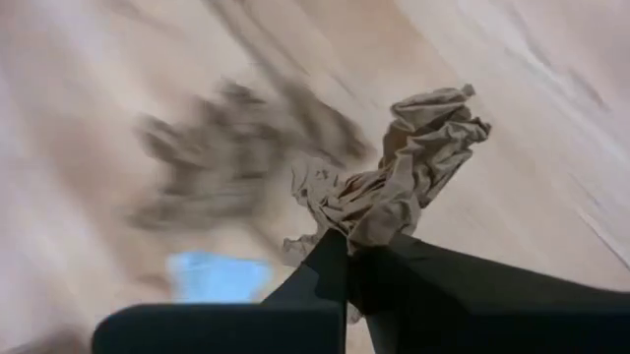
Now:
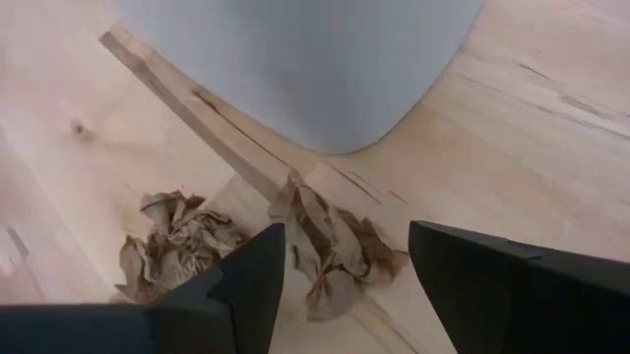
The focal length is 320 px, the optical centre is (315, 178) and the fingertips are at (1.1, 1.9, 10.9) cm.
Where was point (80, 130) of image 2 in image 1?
[121, 4]
